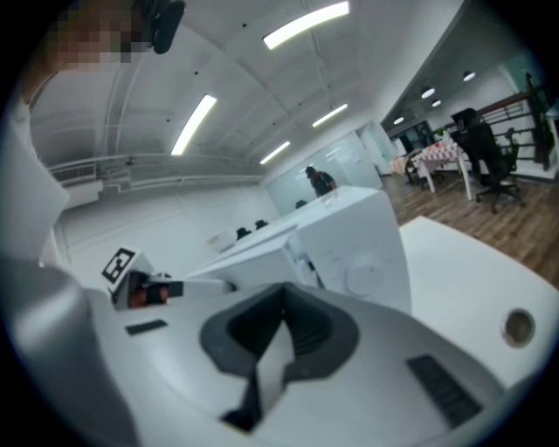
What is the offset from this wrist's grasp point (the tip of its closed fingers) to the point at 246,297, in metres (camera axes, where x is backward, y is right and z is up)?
(0.030, -0.017, 0.002)

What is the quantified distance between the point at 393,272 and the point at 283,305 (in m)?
0.12

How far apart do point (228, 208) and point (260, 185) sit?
2.30 metres

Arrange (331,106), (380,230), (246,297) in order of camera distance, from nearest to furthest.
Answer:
(246,297) → (380,230) → (331,106)

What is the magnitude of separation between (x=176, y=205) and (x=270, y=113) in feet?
12.21

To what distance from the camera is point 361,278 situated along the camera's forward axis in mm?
112

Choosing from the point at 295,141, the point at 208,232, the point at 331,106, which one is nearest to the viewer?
the point at 208,232

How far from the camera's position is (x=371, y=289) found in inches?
4.31

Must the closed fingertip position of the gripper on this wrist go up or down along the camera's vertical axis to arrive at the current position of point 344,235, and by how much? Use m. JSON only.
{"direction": "up", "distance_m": 0.038}

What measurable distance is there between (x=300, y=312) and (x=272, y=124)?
520.0cm

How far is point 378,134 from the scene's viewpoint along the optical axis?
361.0 centimetres

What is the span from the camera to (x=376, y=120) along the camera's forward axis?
11.281 feet

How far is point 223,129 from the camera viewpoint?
307.8 cm

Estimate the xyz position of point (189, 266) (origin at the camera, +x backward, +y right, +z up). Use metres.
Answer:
(-2.433, -2.051, -1.039)

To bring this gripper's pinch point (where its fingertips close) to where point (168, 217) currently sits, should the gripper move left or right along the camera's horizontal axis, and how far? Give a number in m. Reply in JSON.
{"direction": "left", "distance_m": 2.624}

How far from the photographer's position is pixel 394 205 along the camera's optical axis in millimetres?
2363

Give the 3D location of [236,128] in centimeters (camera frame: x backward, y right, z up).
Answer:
(-331.8, -140.0, 269.3)

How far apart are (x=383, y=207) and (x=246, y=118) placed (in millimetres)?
4328

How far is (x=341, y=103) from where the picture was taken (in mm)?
3435

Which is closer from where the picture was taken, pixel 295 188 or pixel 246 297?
pixel 246 297

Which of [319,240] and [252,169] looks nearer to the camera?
[319,240]

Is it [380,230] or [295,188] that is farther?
[295,188]

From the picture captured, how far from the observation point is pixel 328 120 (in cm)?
413.8

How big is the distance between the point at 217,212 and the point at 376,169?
549.7 cm

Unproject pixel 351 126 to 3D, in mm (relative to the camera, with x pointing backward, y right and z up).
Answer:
(-3903, 2496, 3430)

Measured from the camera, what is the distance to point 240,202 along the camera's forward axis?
449.9 centimetres

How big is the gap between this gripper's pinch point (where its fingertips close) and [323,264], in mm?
56
